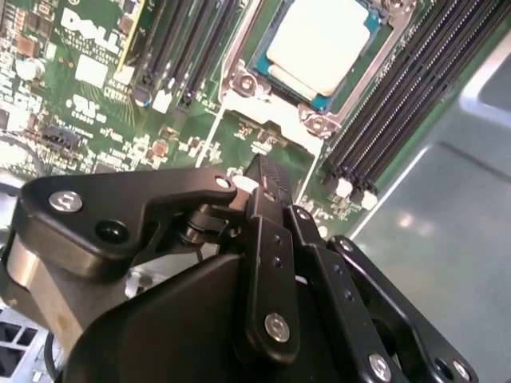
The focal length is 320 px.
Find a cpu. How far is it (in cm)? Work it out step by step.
Location: (322, 39)
Opposite edges: (275, 17), (353, 64)
Size in the image = √((353 − 275)² + (64 − 17)²) = 91 px
Real size ≈ 4.6 cm
Depth = focal length × real size / size in the image = 320 × 4.6 / 91 = 16.2 cm
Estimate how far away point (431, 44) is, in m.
0.169
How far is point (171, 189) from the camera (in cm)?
9.3
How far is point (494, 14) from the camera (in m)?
0.166
